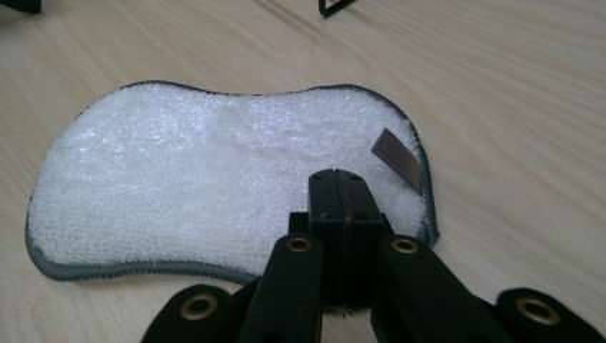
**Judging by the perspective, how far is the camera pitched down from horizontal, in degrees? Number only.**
60

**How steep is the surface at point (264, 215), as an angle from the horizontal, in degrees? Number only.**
3

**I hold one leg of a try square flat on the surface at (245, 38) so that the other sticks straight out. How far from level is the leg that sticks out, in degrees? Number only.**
90

